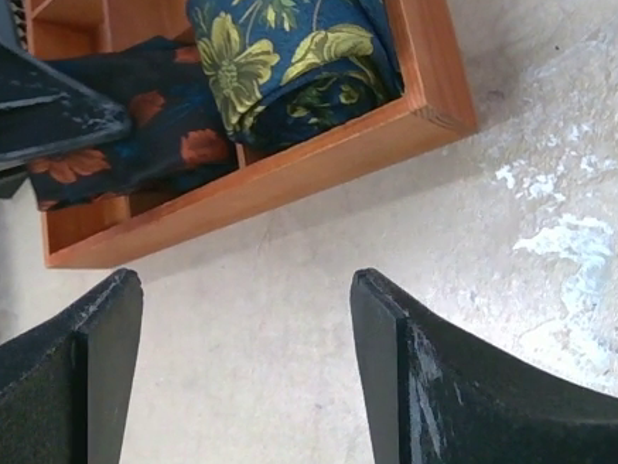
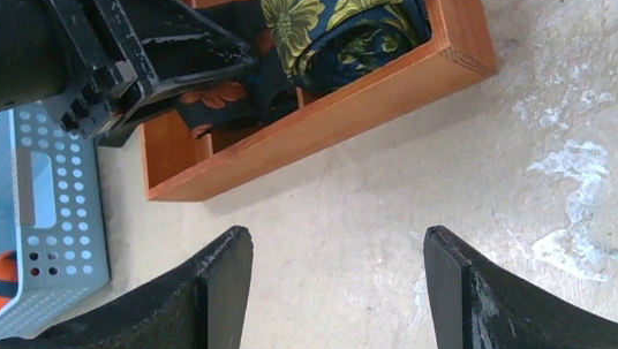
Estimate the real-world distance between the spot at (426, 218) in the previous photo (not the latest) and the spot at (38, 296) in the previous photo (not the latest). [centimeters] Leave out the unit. 32.3
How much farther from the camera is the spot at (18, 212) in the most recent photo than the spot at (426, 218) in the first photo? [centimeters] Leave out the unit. 20.2
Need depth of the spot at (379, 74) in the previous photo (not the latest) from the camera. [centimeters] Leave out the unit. 22.6
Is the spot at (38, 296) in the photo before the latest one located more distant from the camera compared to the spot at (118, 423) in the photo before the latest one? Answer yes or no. yes
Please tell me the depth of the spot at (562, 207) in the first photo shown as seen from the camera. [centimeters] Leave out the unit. 23.3
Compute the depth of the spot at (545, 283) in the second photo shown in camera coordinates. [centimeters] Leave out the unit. 21.2
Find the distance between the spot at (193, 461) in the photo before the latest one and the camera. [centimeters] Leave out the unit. 34.2
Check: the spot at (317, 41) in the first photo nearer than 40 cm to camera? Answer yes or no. yes
